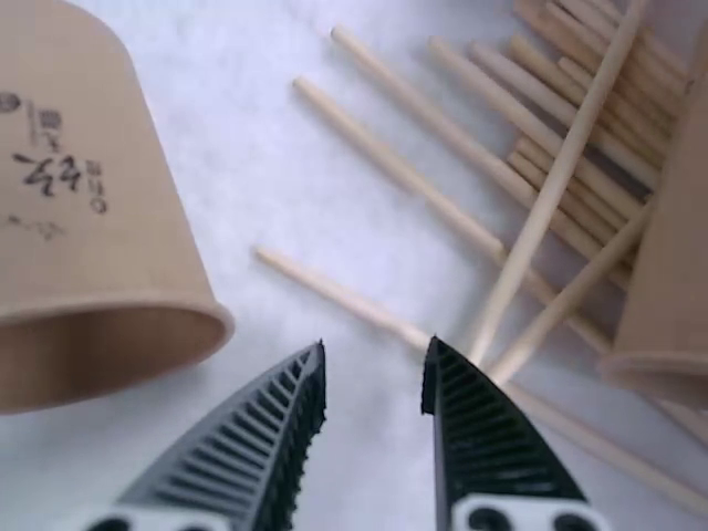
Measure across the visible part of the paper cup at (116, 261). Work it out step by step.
True size ~ 9.3 cm
Endpoints: (116, 38), (116, 388)
Apparent size = 388 - 38 = 350 px
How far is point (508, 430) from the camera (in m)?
0.09
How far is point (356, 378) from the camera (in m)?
0.14
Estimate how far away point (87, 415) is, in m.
0.15
